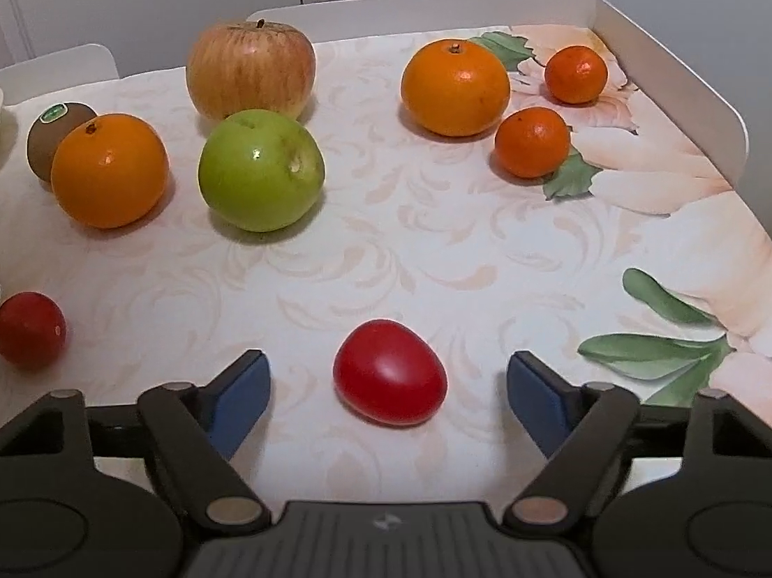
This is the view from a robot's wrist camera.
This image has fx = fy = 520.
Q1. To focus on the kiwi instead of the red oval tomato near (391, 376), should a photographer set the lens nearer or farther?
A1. farther

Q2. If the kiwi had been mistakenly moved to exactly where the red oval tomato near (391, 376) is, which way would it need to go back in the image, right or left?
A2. left

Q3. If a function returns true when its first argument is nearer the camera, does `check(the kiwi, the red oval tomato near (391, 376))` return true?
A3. no

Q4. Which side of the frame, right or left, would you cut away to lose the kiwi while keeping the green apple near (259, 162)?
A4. left

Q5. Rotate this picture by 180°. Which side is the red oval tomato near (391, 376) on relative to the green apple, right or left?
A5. left

